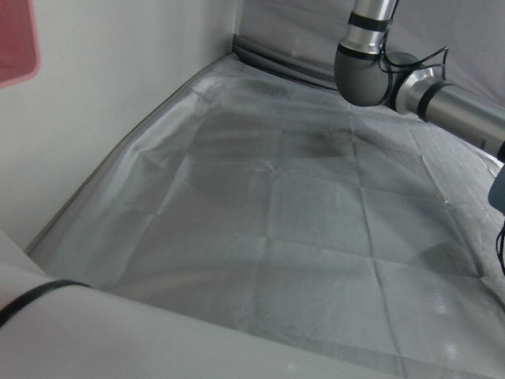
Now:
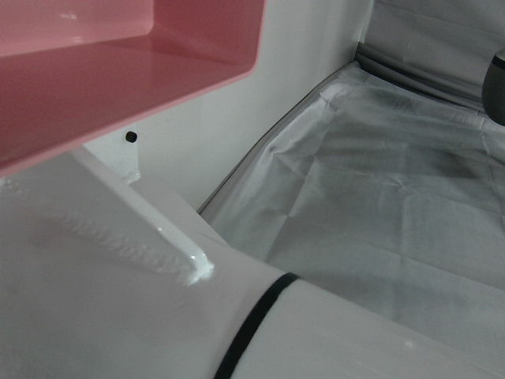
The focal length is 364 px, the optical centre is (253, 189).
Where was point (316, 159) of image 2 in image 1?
[187, 154]
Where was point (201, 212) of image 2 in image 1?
[55, 224]
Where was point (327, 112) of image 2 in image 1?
[201, 105]
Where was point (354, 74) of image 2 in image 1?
[230, 66]
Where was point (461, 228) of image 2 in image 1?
[325, 203]
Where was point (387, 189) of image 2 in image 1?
[258, 175]
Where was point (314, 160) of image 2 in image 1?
[185, 155]
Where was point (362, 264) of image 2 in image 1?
[229, 252]
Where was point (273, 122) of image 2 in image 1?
[138, 120]
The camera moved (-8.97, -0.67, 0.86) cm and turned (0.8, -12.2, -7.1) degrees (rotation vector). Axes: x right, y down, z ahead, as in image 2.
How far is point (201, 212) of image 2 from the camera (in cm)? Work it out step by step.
Same point in image 1: (55, 224)
Lens distortion: small
Without the rotation = (55, 224) rotated by (-0.8, 12.2, 7.1) degrees = (143, 208)
Parallax in x = 143 − 201 = -58 px
Pixels from centre = 143 − 253 = -110 px
Depth = (focal length × move right − pixels from centre × move ahead) ÷ parallax = (364 × (-8.97) − (-110) × 0.86) ÷ (-58) = (-3265.08 − (-94.6)) ÷ (-58) = -3170.48 ÷ (-58) = 54.7 cm
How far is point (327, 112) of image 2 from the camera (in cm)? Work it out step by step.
Same point in image 1: (201, 105)
Lens distortion: small
Without the rotation = (201, 105) rotated by (-0.8, 12.2, 7.1) degrees = (289, 110)
Parallax in x = 289 − 327 = -38 px
Pixels from centre = 289 − 253 = 36 px
Depth = (focal length × move right − pixels from centre × move ahead) ÷ parallax = (364 × (-8.97) − 36 × 0.86) ÷ (-38) = (-3265.08 − 30.96) ÷ (-38) = -3296.04 ÷ (-38) = 86.7 cm
